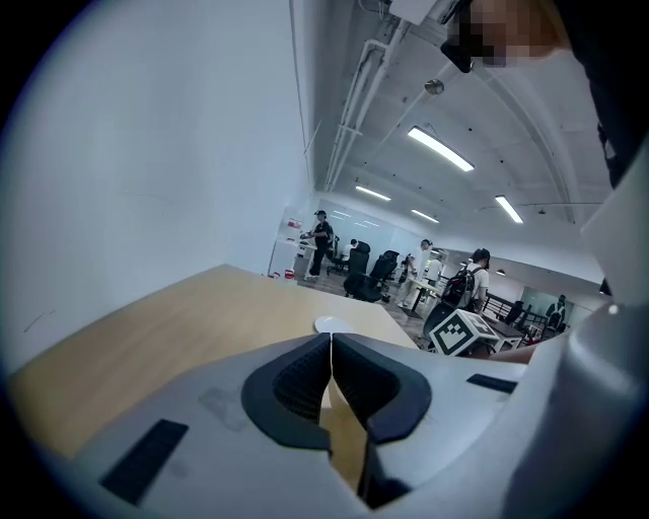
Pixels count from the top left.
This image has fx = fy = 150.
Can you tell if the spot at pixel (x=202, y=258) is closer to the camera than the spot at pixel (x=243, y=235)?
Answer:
Yep
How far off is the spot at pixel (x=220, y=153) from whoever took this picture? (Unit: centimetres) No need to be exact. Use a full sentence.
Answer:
The estimated depth of the spot at pixel (x=220, y=153) from the camera is 47 cm.
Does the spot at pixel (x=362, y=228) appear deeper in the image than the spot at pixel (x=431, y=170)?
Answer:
Yep
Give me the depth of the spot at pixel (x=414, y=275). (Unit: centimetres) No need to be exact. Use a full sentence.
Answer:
Measured from the camera, the spot at pixel (x=414, y=275) is 332 cm away.
